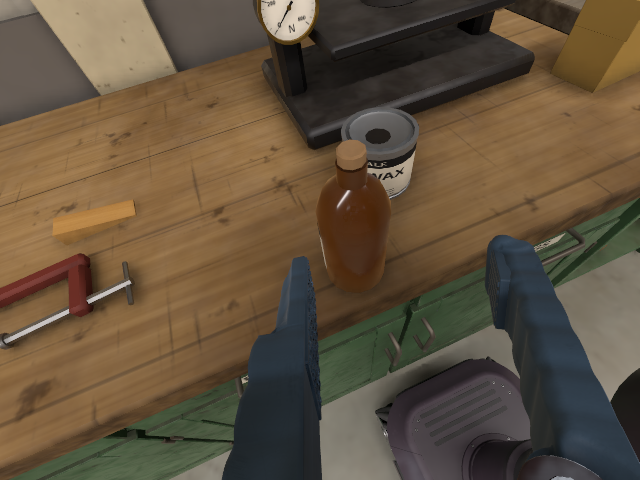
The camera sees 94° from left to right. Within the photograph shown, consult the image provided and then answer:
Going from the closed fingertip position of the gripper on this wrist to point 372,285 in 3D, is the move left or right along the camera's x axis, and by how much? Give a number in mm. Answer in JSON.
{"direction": "right", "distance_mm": 62}

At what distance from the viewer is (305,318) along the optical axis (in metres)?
0.137

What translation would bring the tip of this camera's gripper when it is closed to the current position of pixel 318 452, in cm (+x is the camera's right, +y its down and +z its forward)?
(0.5, 5.3, -9.2)

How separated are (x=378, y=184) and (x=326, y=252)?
8.5 centimetres

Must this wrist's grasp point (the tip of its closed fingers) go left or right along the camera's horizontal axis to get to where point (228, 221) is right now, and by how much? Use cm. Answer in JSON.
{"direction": "left", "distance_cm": 12.2}

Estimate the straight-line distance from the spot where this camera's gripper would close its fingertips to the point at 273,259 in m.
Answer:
0.175

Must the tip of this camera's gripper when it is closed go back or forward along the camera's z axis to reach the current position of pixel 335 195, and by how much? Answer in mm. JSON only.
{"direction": "forward", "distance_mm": 31}

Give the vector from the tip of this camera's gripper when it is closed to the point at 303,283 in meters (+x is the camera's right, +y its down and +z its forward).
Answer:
(-0.004, -0.002, -0.039)

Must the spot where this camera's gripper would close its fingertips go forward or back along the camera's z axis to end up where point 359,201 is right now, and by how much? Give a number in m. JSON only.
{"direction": "forward", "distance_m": 0.026}

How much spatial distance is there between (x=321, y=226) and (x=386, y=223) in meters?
0.055

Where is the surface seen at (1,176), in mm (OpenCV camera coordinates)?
(-574, -114, 538)

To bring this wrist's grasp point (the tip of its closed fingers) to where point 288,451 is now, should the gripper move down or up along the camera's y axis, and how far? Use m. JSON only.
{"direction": "down", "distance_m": 0.032}

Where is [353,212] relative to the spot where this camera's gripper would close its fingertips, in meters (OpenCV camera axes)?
(0.031, -0.047, 0.028)

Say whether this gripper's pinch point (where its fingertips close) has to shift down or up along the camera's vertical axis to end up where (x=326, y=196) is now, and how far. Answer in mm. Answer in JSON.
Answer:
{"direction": "up", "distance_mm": 61}

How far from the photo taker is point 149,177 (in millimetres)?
488

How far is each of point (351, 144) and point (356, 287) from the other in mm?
159

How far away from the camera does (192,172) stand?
48.3cm

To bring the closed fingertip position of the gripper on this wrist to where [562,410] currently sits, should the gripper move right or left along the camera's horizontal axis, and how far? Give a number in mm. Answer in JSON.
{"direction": "right", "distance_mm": 73}

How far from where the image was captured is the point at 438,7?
42.7cm

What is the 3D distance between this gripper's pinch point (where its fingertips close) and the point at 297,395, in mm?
108
